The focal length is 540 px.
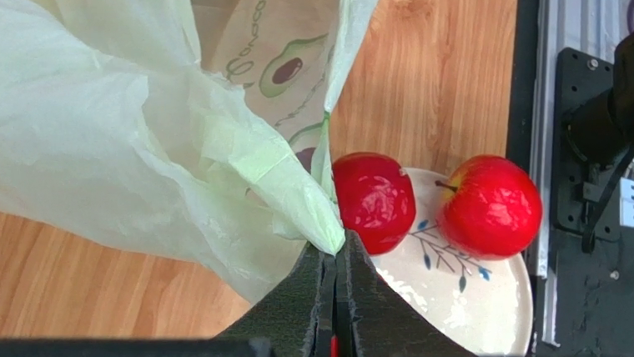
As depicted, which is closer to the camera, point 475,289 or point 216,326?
point 216,326

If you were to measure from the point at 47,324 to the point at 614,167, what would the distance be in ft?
1.612

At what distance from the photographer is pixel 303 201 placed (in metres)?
0.133

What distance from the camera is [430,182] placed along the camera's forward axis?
18.01 inches

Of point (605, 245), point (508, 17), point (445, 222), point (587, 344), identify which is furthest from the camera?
point (508, 17)

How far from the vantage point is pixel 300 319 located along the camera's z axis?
0.087 meters

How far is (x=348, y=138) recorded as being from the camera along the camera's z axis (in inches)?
18.26

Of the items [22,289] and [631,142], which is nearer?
[22,289]

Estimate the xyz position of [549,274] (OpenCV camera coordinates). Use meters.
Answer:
(0.206, 0.085, 0.470)

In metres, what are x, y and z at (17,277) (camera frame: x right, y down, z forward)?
(-0.200, 0.066, 0.368)

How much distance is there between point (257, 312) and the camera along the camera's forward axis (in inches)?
3.55

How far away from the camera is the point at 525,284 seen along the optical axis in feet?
1.464

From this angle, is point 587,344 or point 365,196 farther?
point 587,344

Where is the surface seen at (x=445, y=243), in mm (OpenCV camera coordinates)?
(107, 54, 446)

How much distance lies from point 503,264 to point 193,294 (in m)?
0.254

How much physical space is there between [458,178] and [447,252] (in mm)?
67

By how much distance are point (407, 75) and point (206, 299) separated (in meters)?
0.268

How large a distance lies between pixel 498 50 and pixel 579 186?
0.157m

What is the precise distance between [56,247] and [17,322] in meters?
0.053

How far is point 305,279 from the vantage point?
0.350 feet

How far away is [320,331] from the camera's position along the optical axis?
85 millimetres

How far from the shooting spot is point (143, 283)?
387mm

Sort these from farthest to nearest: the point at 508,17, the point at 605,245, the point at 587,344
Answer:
the point at 508,17 → the point at 605,245 → the point at 587,344
